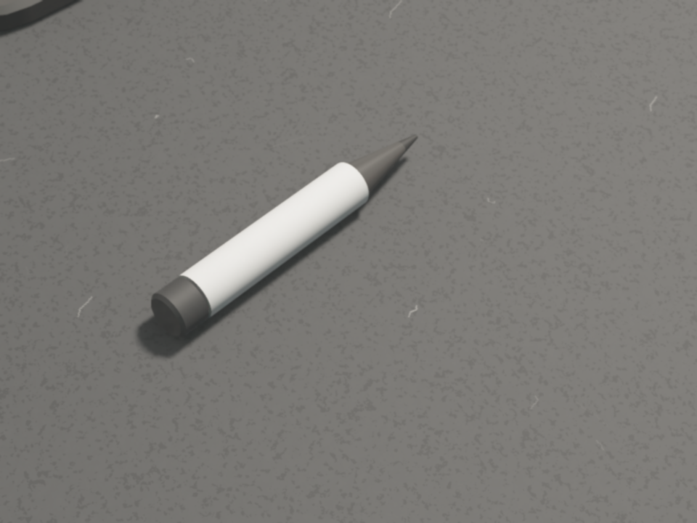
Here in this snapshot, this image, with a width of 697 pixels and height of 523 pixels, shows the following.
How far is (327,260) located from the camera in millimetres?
379

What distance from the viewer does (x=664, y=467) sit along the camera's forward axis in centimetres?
34.5

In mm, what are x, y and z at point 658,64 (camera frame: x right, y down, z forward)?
(100, -64, 444)

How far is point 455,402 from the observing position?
35.2cm

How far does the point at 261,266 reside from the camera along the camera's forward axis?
1.193ft

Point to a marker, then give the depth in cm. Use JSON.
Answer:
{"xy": [271, 240], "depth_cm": 36.5}

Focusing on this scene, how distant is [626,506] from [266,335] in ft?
0.333

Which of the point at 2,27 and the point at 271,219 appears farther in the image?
the point at 2,27

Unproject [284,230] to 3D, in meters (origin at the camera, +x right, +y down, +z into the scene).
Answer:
(-0.017, -0.008, 0.368)

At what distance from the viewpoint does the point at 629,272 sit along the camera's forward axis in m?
0.386

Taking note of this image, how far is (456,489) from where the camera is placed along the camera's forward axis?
0.336 meters

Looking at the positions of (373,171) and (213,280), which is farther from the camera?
(373,171)

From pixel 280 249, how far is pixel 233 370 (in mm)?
36

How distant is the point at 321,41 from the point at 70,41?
7.9cm

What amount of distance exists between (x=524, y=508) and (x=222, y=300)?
0.094 m

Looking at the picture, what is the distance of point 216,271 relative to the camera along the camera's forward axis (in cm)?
35.6

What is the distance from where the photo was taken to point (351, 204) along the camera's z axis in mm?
382
